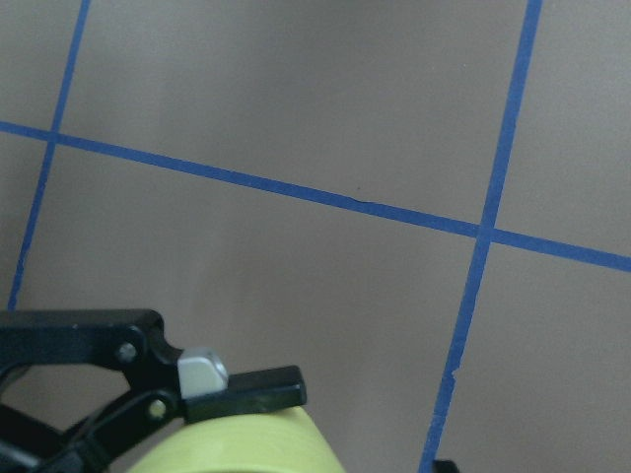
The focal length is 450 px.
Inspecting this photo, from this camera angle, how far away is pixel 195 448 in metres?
0.130

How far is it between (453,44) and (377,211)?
0.453 feet

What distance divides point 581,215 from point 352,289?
6.65 inches

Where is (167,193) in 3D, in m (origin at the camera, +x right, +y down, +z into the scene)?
(-0.130, -0.036, 0.397)

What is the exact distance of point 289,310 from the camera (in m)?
0.362

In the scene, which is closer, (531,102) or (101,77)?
(531,102)

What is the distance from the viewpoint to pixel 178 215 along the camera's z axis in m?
0.393

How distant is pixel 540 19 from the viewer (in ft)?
1.079

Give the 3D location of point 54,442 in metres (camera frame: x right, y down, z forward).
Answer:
(-0.087, 0.070, 0.151)

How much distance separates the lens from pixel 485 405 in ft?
1.054

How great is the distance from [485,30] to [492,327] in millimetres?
219

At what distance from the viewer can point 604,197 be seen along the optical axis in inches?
12.25

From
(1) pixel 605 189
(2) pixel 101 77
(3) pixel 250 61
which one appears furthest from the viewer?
(2) pixel 101 77

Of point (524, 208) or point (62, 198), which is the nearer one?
point (524, 208)

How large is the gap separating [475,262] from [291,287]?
141mm

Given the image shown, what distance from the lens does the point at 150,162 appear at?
403 mm

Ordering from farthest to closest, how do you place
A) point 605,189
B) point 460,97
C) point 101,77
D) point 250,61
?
point 101,77
point 250,61
point 460,97
point 605,189

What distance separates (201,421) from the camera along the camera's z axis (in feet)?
0.481

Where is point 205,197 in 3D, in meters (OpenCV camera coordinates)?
(-0.094, -0.032, 0.388)

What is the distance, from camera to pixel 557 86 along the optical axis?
1.061 feet

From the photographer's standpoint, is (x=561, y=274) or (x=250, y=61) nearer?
(x=561, y=274)

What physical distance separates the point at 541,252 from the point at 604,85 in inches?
4.91

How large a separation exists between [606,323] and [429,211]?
14.0 centimetres
